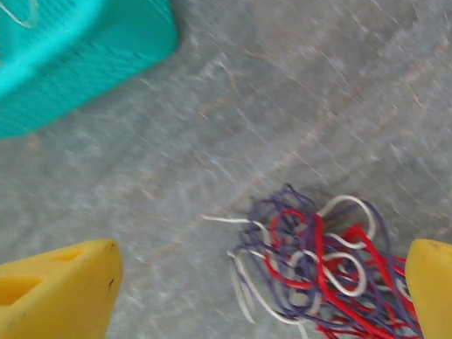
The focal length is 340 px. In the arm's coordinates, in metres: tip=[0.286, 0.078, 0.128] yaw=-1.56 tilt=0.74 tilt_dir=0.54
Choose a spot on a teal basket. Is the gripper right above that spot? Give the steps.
Teal basket: at (88, 58)
Going straight down, the gripper lands at: (348, 217)
Offset right in the picture ≈ -0.142 m
Offset up in the picture ≈ 0.097 m
Picture right, in the arm's axes = (cos(yaw), sin(yaw)) = (cos(-1.56), sin(-1.56)) = (0.011, -1.000)
Picture up, in the arm's axes = (-sin(yaw), cos(yaw)) = (1.000, 0.011)
Move = offset right · picture right + offset up · picture up = -0.142 · (0.011, -1.000) + 0.097 · (1.000, 0.011) = (0.095, 0.143) m
Target = tip + move = (0.286, 0.078) + (0.095, 0.143) = (0.381, 0.221) m
Length of the move = √(0.095² + 0.143²) = 0.172 m
Lined up (within 0.02 m)? 0.172 ≥ 0.02, so no
